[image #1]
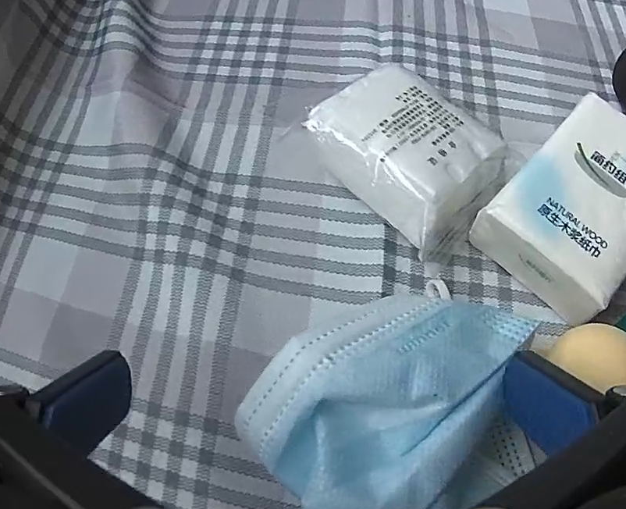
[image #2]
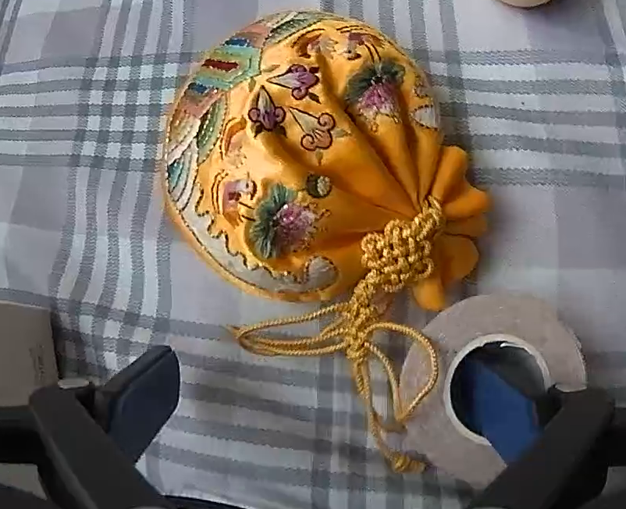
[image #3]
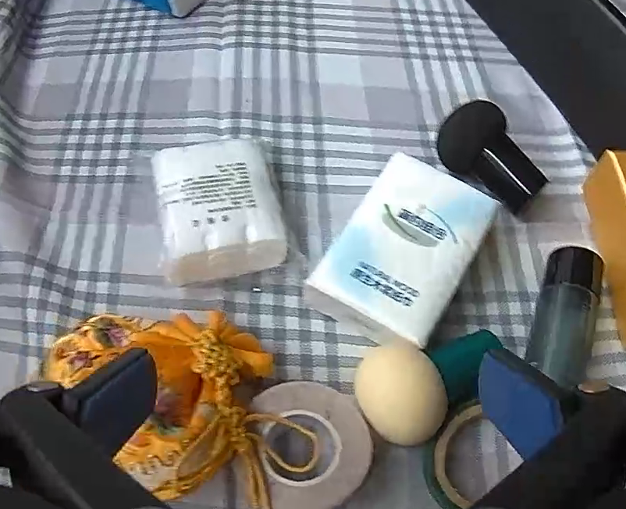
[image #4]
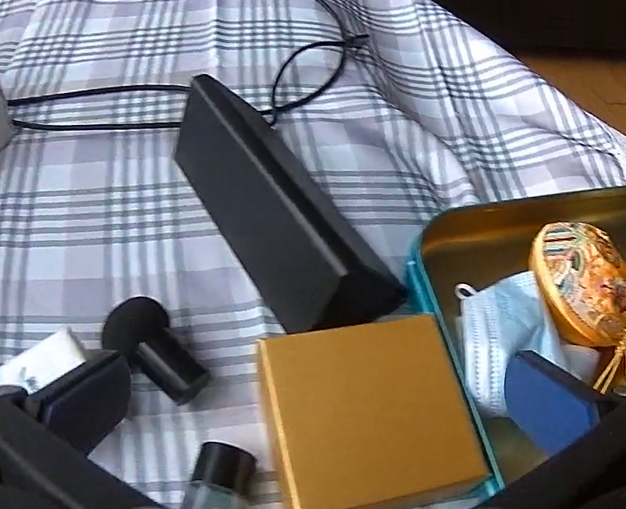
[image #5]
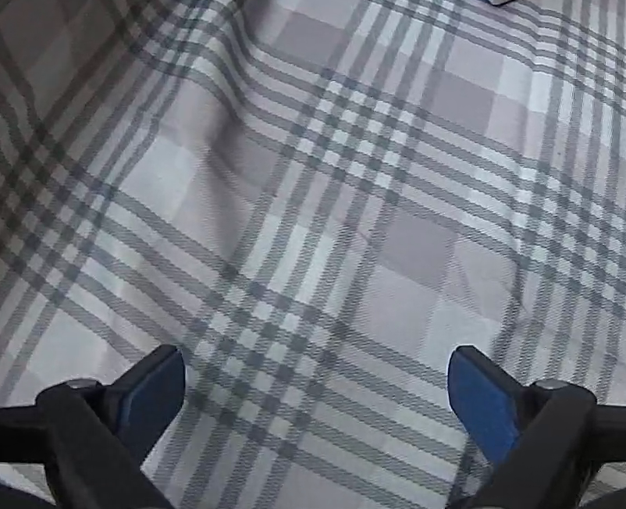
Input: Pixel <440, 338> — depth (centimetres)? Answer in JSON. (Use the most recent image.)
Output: {"estimate_cm": 19.1}
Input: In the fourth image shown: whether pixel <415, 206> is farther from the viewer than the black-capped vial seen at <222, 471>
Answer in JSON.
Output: {"estimate": true}
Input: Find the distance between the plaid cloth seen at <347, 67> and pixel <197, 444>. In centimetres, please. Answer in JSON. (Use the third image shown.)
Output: {"estimate_cm": 22.2}
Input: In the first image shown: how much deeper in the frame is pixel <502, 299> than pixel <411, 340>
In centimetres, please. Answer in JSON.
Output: {"estimate_cm": 4.8}
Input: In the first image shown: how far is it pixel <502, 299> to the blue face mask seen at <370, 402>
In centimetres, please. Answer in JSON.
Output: {"estimate_cm": 7.7}
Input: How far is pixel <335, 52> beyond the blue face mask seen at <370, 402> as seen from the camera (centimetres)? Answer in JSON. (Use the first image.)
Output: {"estimate_cm": 11.6}
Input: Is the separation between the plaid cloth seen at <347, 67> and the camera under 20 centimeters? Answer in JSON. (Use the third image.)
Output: {"estimate": false}
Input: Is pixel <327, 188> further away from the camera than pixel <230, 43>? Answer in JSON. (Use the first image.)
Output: {"estimate": false}
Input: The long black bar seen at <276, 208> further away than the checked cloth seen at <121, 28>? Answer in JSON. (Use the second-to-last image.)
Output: {"estimate": false}
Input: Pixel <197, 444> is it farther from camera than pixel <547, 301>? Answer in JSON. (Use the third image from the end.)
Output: {"estimate": false}
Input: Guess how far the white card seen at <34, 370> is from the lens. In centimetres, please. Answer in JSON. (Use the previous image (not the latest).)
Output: {"estimate_cm": 25.2}
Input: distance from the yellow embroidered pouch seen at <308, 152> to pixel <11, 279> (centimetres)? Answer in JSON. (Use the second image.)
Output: {"estimate_cm": 13.5}
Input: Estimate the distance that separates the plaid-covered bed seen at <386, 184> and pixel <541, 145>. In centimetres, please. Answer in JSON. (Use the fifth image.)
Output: {"estimate_cm": 7.0}
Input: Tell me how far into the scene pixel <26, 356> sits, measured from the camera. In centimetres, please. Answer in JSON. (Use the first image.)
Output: {"estimate_cm": 20.1}
